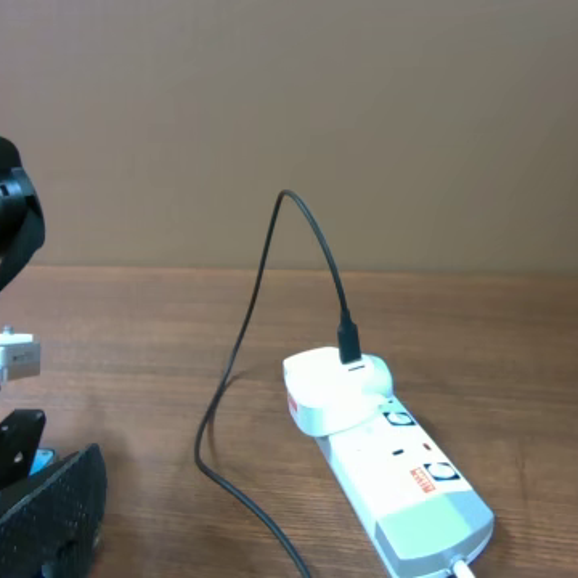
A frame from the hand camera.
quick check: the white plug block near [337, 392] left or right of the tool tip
left
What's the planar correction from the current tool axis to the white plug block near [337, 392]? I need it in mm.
left by 13 mm and down by 130 mm
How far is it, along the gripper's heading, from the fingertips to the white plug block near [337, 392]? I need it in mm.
about 206 mm
